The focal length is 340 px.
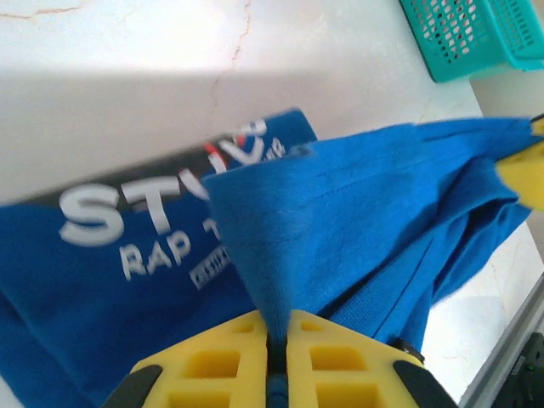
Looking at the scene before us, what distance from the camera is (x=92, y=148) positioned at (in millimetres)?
201

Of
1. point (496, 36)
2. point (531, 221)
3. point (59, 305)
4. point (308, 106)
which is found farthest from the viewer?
point (531, 221)

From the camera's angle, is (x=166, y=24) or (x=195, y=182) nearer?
(x=195, y=182)

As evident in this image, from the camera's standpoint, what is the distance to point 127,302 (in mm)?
170

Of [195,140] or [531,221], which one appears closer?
[195,140]

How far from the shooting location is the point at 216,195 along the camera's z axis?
0.088 m

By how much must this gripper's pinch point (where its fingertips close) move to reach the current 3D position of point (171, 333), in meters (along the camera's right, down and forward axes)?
(-0.056, 0.035, 0.085)

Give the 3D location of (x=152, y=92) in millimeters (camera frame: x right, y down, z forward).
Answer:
(-84, -78, 233)

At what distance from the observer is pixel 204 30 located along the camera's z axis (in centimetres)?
27.5

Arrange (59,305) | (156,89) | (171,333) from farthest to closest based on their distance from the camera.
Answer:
(156,89) → (171,333) → (59,305)

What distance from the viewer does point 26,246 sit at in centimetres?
15.1

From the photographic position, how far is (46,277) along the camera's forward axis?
15.3 centimetres

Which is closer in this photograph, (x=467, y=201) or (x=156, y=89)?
(x=467, y=201)

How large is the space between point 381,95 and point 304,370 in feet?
1.341

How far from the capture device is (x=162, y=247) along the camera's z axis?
182 millimetres

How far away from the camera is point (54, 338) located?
0.494 ft

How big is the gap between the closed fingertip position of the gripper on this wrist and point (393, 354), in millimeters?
36

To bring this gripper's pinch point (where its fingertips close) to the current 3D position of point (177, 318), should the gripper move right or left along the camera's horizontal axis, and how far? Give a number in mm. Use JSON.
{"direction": "left", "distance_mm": 54}

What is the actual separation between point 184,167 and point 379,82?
1.040 feet

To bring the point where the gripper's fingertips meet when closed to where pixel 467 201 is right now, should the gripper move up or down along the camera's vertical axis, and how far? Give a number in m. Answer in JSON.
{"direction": "up", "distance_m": 0.036}

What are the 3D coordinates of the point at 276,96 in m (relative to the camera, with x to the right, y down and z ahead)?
(0.004, -0.098, 0.305)

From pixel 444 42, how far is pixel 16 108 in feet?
1.705

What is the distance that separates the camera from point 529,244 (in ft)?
1.879

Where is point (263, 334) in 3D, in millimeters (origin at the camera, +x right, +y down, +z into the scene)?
(-2, 30, 76)

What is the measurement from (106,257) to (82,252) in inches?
0.45

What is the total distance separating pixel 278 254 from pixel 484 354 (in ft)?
1.442

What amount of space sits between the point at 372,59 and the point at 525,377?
1.467ft
